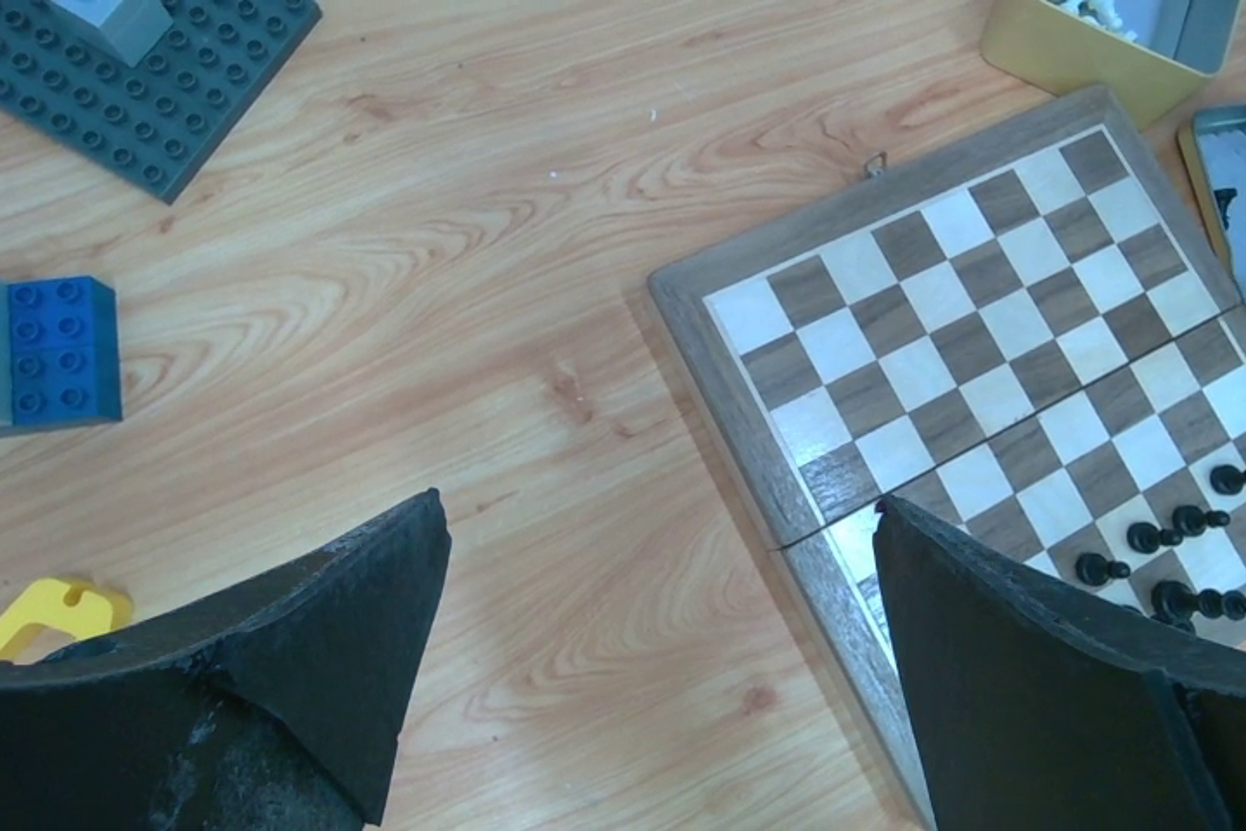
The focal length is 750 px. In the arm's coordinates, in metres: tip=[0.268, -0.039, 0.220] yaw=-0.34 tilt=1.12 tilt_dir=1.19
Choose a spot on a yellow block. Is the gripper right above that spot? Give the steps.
Yellow block: pixel (59, 605)
Where the gripper would land: (620, 558)
Gap right in the image ≈ -0.232 m
Gap up in the image ≈ -0.025 m
Image right, in the arm's axes = (cos(yaw), sin(yaw)) = (cos(-0.34), sin(-0.34)) = (0.943, -0.333)
Image up, in the arm's axes = (-sin(yaw), cos(yaw)) = (0.333, 0.943)
Move = gap right × image right + gap up × image up = -0.232 × (0.943, -0.333) + (-0.025) × (0.333, 0.943) = (-0.227, 0.054) m
New position = tip + move = (0.268, -0.039) + (-0.227, 0.054) = (0.041, 0.015) m
Length of the move = √((-0.227)² + 0.054²) = 0.233 m
Lined up (within 0.02 m)? 0.233 ≥ 0.02, so no
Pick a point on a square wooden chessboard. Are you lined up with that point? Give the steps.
Square wooden chessboard: pixel (968, 341)
Where the gripper would land: (620, 558)
Gap right in the image ≈ 0.168 m
Gap up in the image ≈ 0.108 m
Image right, in the arm's axes = (cos(yaw), sin(yaw)) = (cos(-0.34), sin(-0.34)) = (0.943, -0.333)
Image up, in the arm's axes = (-sin(yaw), cos(yaw)) = (0.333, 0.943)
Move = gap right × image right + gap up × image up = 0.168 × (0.943, -0.333) + 0.108 × (0.333, 0.943) = (0.194, 0.046) m
New position = tip + move = (0.268, -0.039) + (0.194, 0.046) = (0.462, 0.007) m
Length of the move = √(0.194² + 0.046²) = 0.199 m
Lined up (within 0.02 m)? 0.199 ≥ 0.02, so no
